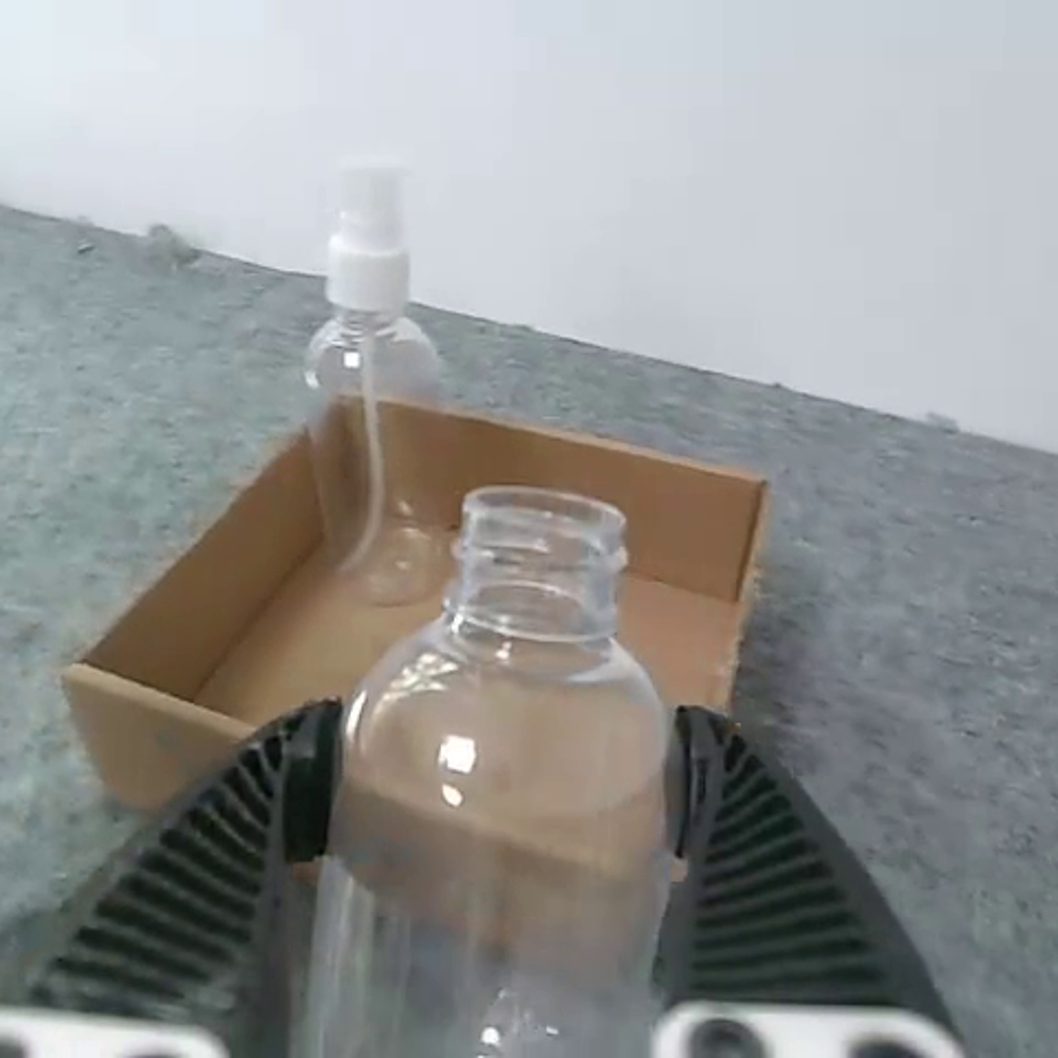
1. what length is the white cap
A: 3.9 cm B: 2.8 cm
A
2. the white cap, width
1.9 cm.
